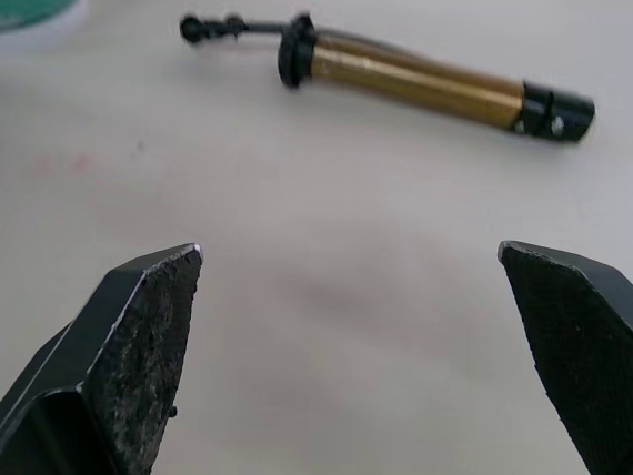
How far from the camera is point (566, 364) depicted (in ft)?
0.256

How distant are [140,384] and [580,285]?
74 millimetres

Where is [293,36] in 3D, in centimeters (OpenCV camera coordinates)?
(-1.4, -12.0, 25.6)

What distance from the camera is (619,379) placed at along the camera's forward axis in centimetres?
6.5

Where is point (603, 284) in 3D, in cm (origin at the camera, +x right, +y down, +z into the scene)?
(4.7, 0.8, 7.2)

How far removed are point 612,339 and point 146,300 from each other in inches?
2.88

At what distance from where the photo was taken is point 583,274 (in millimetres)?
75

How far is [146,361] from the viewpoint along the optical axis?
0.070 metres

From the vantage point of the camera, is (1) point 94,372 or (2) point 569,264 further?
(2) point 569,264

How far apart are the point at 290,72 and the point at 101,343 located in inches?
9.20

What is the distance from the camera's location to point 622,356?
0.210 feet

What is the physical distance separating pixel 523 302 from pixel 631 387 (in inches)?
1.25

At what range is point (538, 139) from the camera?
273 mm

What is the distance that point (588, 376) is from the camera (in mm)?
72

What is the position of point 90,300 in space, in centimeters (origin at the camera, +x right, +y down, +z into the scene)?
(-3.5, 1.0, 6.7)

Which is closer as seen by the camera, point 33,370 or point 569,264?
point 33,370

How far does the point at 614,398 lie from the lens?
0.216 feet

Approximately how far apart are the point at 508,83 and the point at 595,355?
0.761 feet

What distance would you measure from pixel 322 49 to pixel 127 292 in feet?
0.743

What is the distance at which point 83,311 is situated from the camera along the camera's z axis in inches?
2.55
